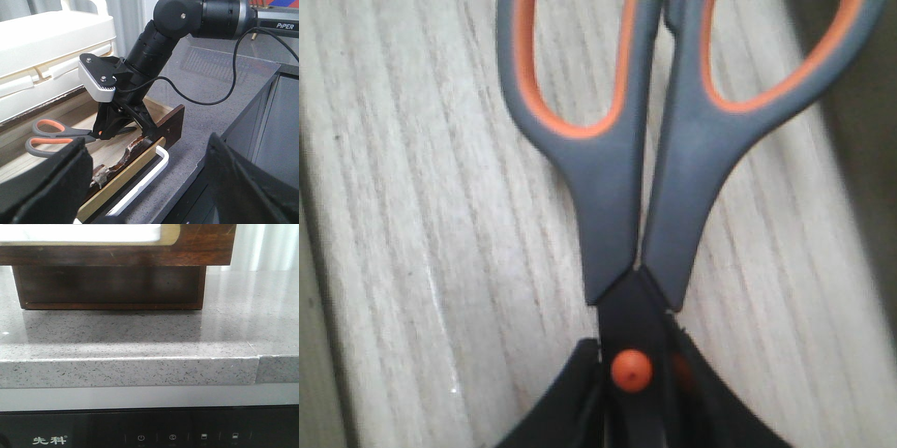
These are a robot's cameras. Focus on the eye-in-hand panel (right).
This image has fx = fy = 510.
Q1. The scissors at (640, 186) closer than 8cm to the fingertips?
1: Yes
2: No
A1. 1

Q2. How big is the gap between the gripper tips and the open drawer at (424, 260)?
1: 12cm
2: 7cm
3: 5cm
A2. 2

